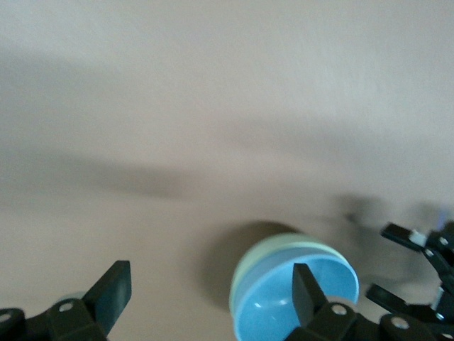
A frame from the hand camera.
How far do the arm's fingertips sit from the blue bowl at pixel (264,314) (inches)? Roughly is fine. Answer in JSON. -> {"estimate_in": 7}
